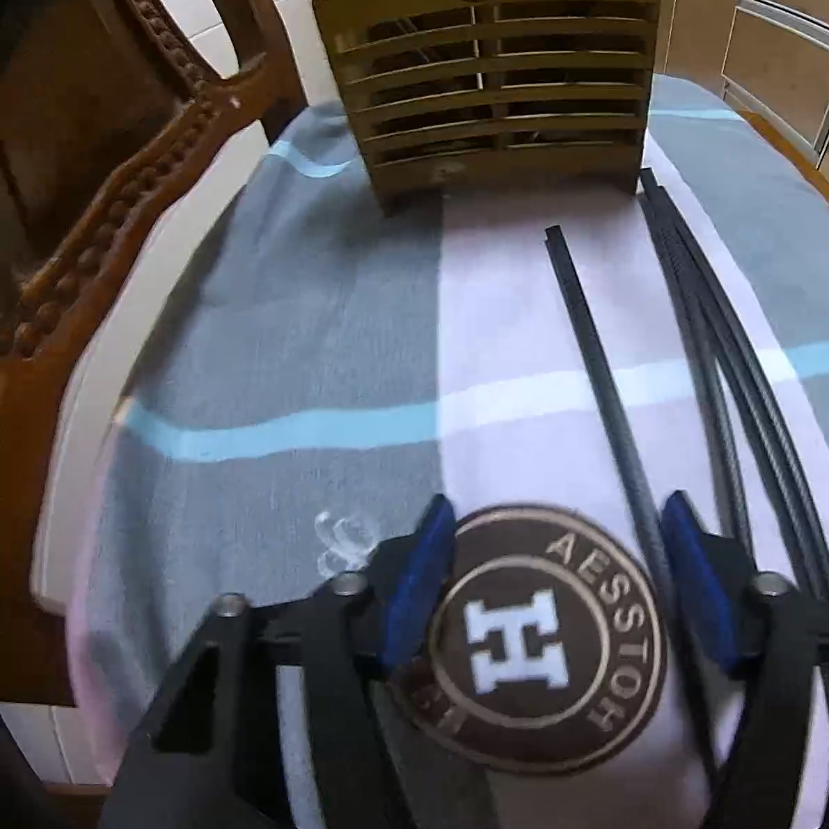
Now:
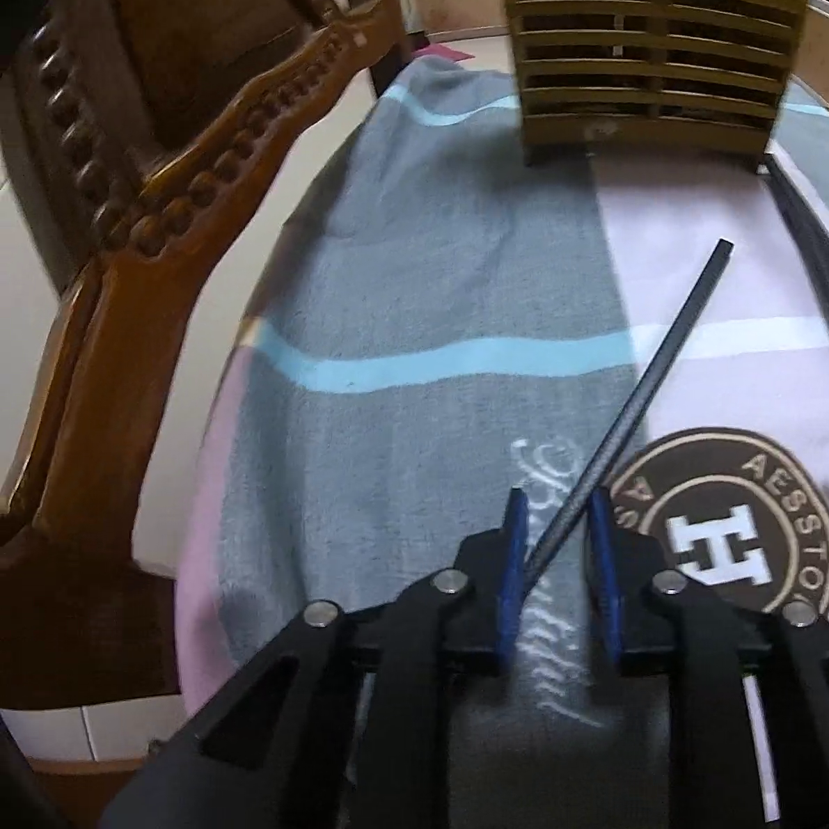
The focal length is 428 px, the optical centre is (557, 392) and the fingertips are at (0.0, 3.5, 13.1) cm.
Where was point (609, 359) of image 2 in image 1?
[414, 431]
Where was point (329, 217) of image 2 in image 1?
[206, 286]
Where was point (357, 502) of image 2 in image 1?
[202, 565]
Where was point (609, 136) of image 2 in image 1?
[456, 175]
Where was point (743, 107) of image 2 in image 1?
[600, 121]
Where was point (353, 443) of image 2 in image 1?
[203, 510]
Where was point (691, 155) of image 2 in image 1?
[552, 183]
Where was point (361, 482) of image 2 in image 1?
[206, 546]
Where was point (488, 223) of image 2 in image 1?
[334, 284]
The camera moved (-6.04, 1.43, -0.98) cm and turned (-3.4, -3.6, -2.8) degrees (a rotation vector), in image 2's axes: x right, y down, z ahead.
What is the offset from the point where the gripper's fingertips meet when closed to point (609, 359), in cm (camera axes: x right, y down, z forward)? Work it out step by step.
In image 1: (414, 431)
Lens distortion: small
With the camera's turn undone = (414, 431) rotated by (3.4, 3.6, 2.8) degrees = (443, 399)
Parallax in x = 443 - 609 = -166 px
Pixels from centre = 443 - 557 = -114 px
Depth = (focal length · move right - pixels from centre · move ahead) / parallax = (428 · (-6.04) - (-114) · (-0.98)) / (-166) = (-2585.12 - 111.72) / (-166) = -2696.84 / (-166) = 16.2 cm
Right of the camera = (x - centre x) · depth / focal length = (609 - 557) · 16.2 / 428 = 2.0 cm
Down from the camera = (y - centre y) · depth / focal length = (359 - 392) · 16.2 / 428 = -1.2 cm
Offset = (right, down, depth) - fingertips = (2.0, -1.2, 16.2) - (0.0, 3.5, 13.1) = (2.0, -4.7, 3.1) cm
Between the fingers? no
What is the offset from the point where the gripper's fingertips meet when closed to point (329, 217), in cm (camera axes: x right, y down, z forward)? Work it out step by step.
In image 1: (206, 286)
Lens distortion: too large to triangulate
Estimated depth ≈ 18.9 cm
Right of the camera ≈ -12.0 cm
Down from the camera ≈ -9.2 cm
Offset = (right, down, depth) - fingertips = (-12.0, -9.2, 18.9) - (0.0, 3.5, 13.1) = (-12.0, -12.7, 5.8) cm
Between the fingers? no
